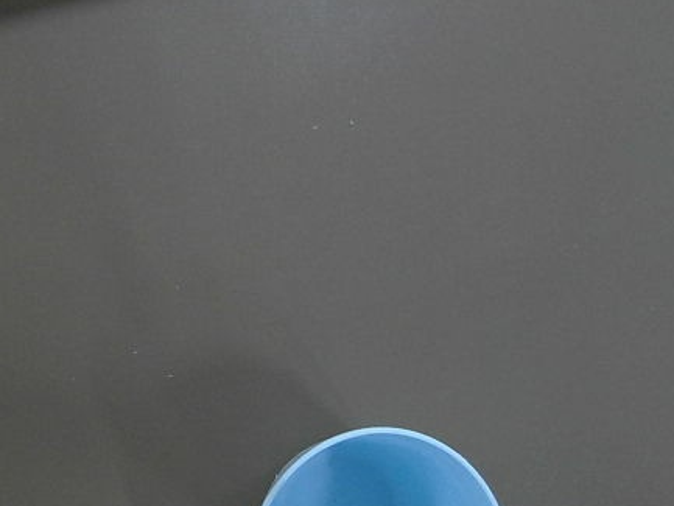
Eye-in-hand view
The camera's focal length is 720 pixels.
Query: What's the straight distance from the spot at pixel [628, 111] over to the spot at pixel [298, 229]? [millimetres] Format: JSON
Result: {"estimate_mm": 160}
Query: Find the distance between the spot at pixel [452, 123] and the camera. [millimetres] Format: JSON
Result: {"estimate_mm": 314}
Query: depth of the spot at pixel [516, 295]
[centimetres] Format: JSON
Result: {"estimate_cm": 30.5}
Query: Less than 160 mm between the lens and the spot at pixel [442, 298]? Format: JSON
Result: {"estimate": false}
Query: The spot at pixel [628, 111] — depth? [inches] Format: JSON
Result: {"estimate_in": 12.9}
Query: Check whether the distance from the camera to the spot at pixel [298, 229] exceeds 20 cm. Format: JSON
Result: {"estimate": true}
